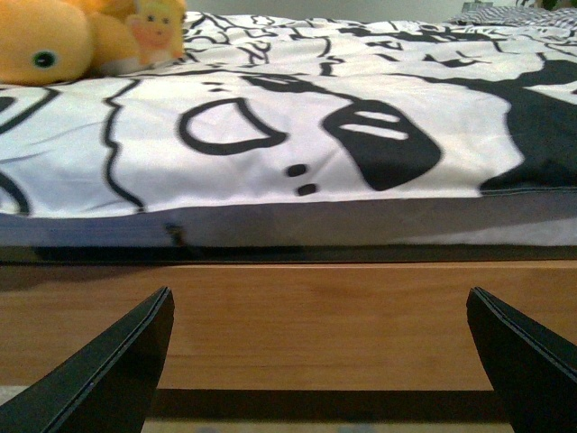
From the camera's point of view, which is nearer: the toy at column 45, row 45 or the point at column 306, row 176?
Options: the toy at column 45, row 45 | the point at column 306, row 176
the point at column 306, row 176
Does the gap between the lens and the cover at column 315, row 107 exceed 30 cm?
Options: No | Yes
No
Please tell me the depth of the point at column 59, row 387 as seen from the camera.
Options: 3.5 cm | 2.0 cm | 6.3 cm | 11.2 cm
6.3 cm
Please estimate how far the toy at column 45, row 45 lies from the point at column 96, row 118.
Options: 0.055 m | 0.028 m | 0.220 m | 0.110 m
0.110 m
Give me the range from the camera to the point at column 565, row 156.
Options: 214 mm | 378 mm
214 mm
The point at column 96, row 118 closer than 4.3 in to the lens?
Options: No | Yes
No
